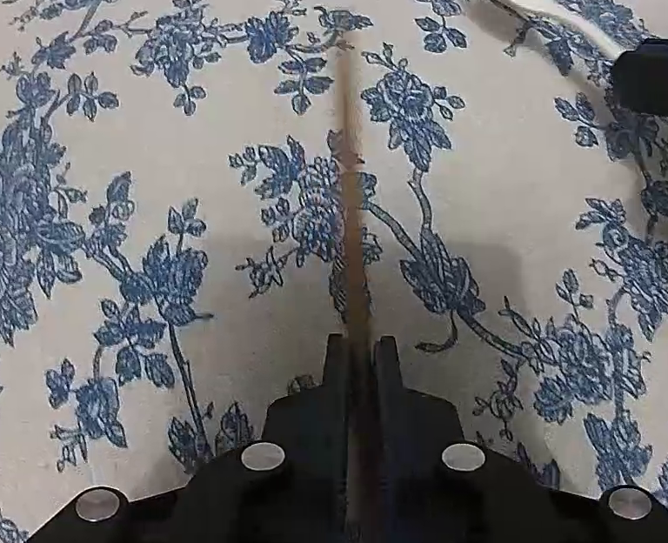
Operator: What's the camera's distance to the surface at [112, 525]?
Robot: 6.6 cm
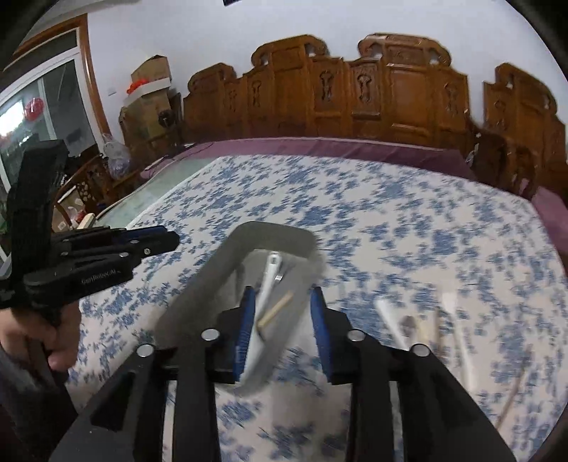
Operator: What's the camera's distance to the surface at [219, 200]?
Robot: 49.9 cm
